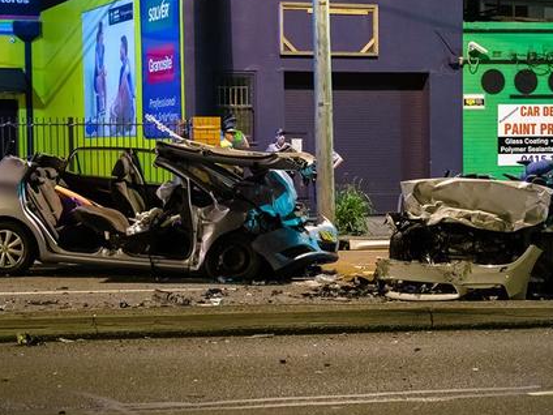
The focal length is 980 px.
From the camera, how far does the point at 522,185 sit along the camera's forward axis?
8492mm

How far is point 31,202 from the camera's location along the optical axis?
1110 cm

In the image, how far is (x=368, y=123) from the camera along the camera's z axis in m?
20.2

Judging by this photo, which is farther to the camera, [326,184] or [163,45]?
[163,45]

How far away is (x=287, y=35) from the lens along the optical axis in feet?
63.8

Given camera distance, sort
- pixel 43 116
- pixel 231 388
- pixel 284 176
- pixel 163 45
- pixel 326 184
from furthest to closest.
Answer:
1. pixel 43 116
2. pixel 163 45
3. pixel 326 184
4. pixel 284 176
5. pixel 231 388

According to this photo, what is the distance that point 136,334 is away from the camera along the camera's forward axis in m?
7.76

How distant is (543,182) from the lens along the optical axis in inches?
368

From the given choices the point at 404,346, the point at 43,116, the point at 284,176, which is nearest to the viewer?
the point at 404,346

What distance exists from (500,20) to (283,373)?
17281mm

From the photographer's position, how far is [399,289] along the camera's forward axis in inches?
360

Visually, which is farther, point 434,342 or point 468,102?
point 468,102

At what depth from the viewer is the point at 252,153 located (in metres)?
10.1

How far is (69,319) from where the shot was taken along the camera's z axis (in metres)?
7.75

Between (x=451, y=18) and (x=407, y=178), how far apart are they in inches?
134

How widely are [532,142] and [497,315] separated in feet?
42.6

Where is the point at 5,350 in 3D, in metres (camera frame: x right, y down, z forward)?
(-2.01, 1.06, 7.37)

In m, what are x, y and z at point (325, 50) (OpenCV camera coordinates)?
(0.80, -2.57, 15.97)

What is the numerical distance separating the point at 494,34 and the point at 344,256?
793cm

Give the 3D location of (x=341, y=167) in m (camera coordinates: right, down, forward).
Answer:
(1.33, -0.82, 20.01)

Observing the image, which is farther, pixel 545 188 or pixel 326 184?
pixel 326 184

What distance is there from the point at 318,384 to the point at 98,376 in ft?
4.84

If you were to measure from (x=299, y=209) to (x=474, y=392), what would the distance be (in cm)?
519
